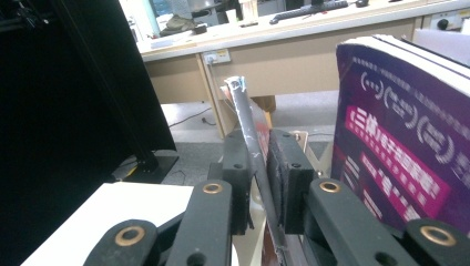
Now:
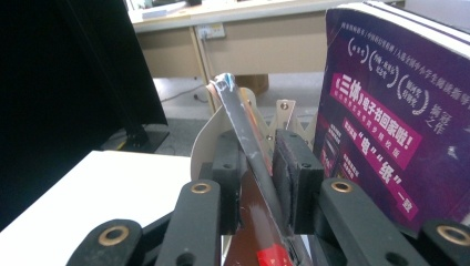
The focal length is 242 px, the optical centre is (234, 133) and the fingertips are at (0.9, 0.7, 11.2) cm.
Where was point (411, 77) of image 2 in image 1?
[431, 119]
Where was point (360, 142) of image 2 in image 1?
[381, 181]
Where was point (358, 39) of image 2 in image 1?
[371, 74]
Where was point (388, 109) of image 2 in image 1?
[409, 150]
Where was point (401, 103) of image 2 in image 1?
[423, 146]
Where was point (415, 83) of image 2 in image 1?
[435, 127]
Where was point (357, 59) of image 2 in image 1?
[371, 94]
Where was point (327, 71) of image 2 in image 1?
[341, 103]
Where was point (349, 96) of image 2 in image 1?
[366, 131]
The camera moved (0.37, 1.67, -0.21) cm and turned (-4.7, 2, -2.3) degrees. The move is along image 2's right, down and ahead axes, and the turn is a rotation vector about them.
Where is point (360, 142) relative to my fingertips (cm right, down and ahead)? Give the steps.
Match in image 1: (381, 181)
Lens distortion: small
Corrected for the turn = (381, 181) rotated by (4.7, -2, 2.3) degrees = (366, 165)
Shift in y = 165 - 142 = 23 px
Pixels from centre = 165 - 133 = 32 px
Depth = (focal length × move down - pixels from centre × move ahead) / shift = (242 × 1.67 - 32 × (-0.21)) / 23 = (404.14 - (-6.72)) / 23 = 410.86 / 23 = 17.9 cm
Right of the camera = (x - centre x) × depth / focal length = (360 - 234) × 17.9 / 242 = 9.3 cm
Down from the camera = (y - centre y) × depth / focal length = (142 - 133) × 17.9 / 242 = 0.7 cm
From the fingertips = (right, down, depth) - fingertips = (9.3, 0.7, 17.9) - (0.9, 0.7, 11.2) = (8.4, 0.0, 6.7) cm
Between the fingers? no
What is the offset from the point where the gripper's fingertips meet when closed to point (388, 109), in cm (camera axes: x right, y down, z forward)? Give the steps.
Match in image 1: (409, 150)
Lens distortion: small
Corrected for the turn = (409, 150) rotated by (4.7, -2, 2.3) degrees = (395, 137)
Shift in y = 137 - 109 = 28 px
Pixels from centre = 137 - 133 = 4 px
Depth = (focal length × move down - pixels from centre × move ahead) / shift = (242 × 1.67 - 4 × (-0.21)) / 28 = (404.14 - (-0.84)) / 28 = 404.98 / 28 = 14.5 cm
Right of the camera = (x - centre x) × depth / focal length = (388 - 234) × 14.5 / 242 = 9.2 cm
Down from the camera = (y - centre y) × depth / focal length = (109 - 133) × 14.5 / 242 = -1.4 cm
From the fingertips = (right, down, depth) - fingertips = (9.2, -1.4, 14.5) - (0.9, 0.7, 11.2) = (8.3, -2.1, 3.3) cm
Between the fingers? no
